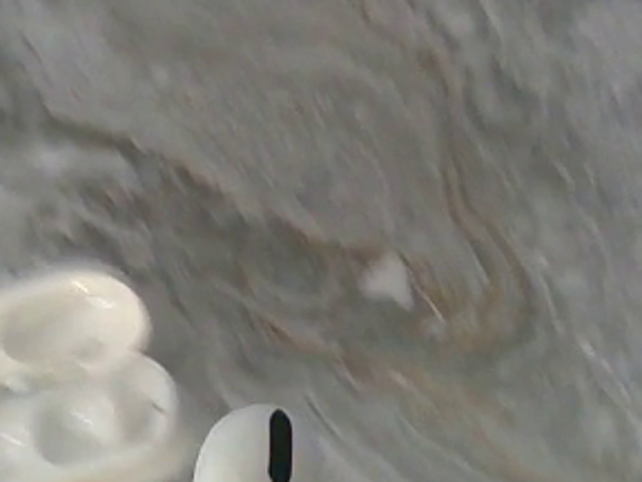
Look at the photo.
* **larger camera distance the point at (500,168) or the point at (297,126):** The point at (297,126)
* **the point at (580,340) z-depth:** 28.5 centimeters
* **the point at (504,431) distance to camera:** 28.9 centimeters
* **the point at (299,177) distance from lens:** 36.7 centimeters
